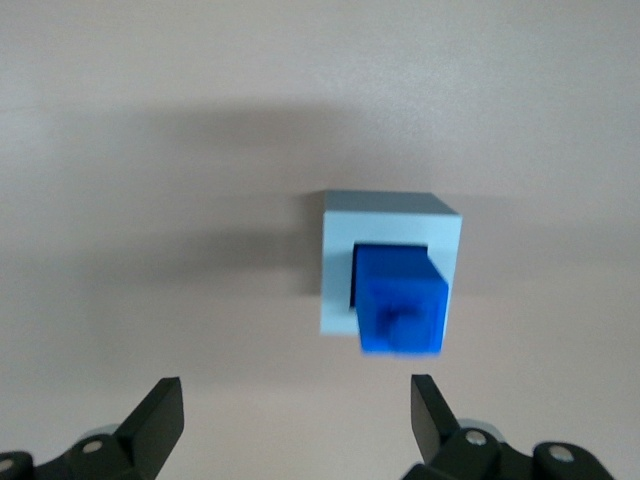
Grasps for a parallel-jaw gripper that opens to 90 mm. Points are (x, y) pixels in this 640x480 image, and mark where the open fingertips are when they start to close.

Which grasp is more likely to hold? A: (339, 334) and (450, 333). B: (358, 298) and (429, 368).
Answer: A

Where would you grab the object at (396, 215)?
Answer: [[349, 334], [456, 275]]

